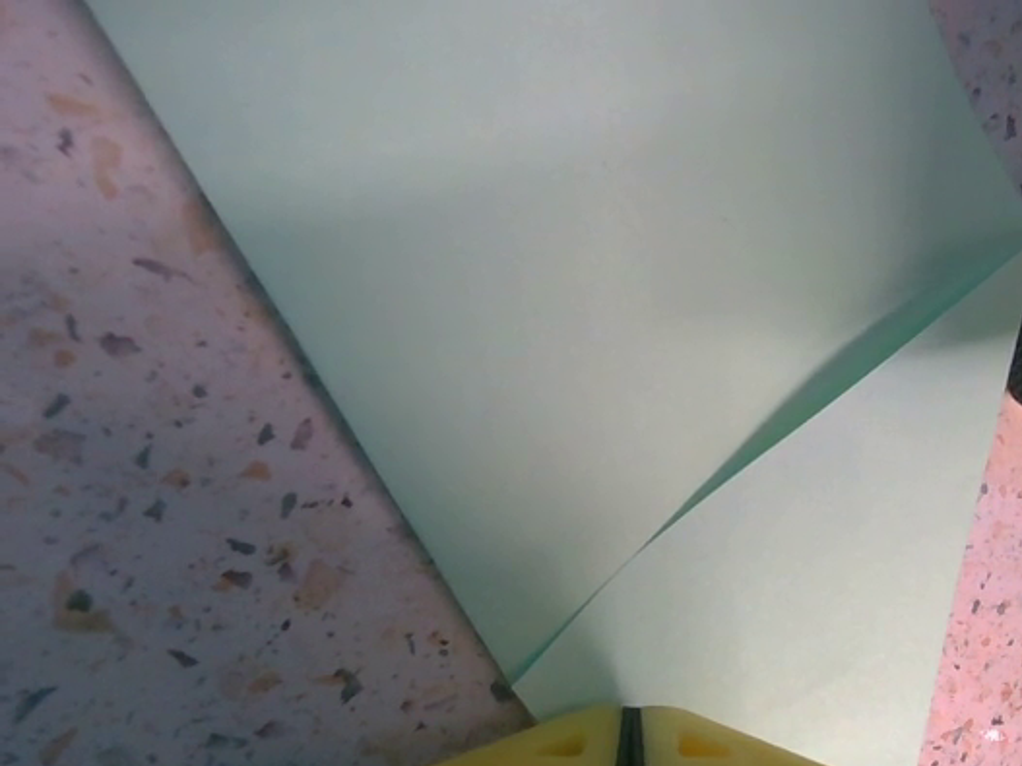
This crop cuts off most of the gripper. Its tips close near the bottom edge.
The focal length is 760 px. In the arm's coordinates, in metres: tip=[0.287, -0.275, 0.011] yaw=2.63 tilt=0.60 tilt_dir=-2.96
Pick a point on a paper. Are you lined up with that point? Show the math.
Paper: pixel (574, 247)
Spot straight below the gripper: (623, 734)
Gap right in the picture ≈ -0.007 m
Gap up in the picture ≈ 0.059 m
Picture right, in the arm's axes = (cos(yaw), sin(yaw)) = (cos(2.63), sin(2.63)) = (-0.872, 0.490)
Picture up, in the arm's axes = (-sin(yaw), cos(yaw)) = (-0.490, -0.872)
Move = gap right × picture right + gap up × picture up = -0.007 × (-0.872, 0.490) + 0.059 × (-0.490, -0.872) = (-0.023, -0.055) m
Target = tip + move = (0.287, -0.275) + (-0.023, -0.055) = (0.264, -0.330) m
Length of the move = √((-0.023)² + (-0.055)²) = 0.060 m
Lined up (within 0.02 m)? 0.060 ≥ 0.02, so no
